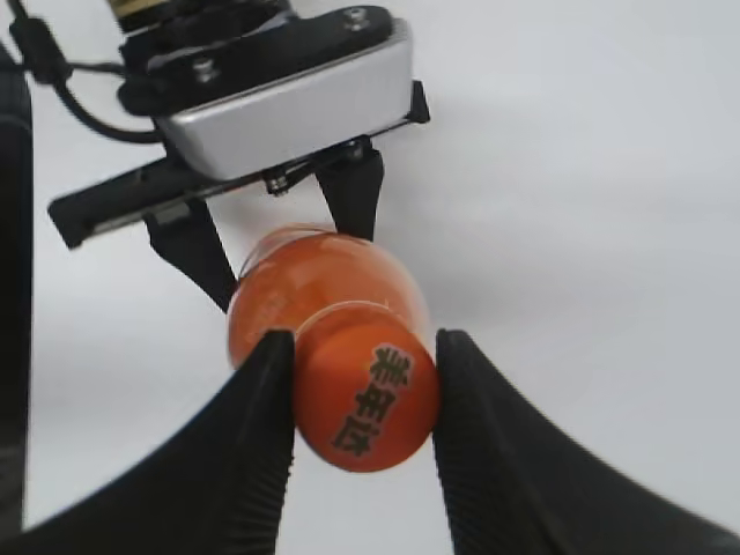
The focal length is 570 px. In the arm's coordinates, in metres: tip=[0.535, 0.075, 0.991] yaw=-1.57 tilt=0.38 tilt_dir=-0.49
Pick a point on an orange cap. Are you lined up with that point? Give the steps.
Orange cap: at (365, 393)
Where the gripper would land: (367, 375)
Error right in the image ≈ -0.004 m
Error up in the image ≈ 0.002 m
Image right, in the arm's axes = (cos(yaw), sin(yaw)) = (cos(-1.57), sin(-1.57)) = (0.001, -1.000)
Image up, in the arm's axes = (-sin(yaw), cos(yaw)) = (1.000, 0.001)
Move = error right × image right + error up × image up = -0.004 × (0.001, -1.000) + 0.002 × (1.000, 0.001) = (0.002, 0.004) m
New position = tip + move = (0.535, 0.075) + (0.002, 0.004) = (0.537, 0.079) m
Length of the move = √(0.002² + 0.004²) = 0.004 m
Lined up (within 0.02 m)? 0.004 < 0.02, so yes
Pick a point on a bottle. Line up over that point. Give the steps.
Bottle: at (325, 286)
Where the gripper would land: (367, 375)
Error right in the image ≈ -0.006 m
Error up in the image ≈ 0.016 m
Image right, in the arm's axes = (cos(yaw), sin(yaw)) = (cos(-1.57), sin(-1.57)) = (0.001, -1.000)
Image up, in the arm's axes = (-sin(yaw), cos(yaw)) = (1.000, 0.001)
Move = error right × image right + error up × image up = -0.006 × (0.001, -1.000) + 0.016 × (1.000, 0.001) = (0.016, 0.006) m
New position = tip + move = (0.535, 0.075) + (0.016, 0.006) = (0.551, 0.081) m
Length of the move = √(0.016² + 0.006²) = 0.017 m
Lined up before moving (within 0.02 m)? 0.017 < 0.02, so yes
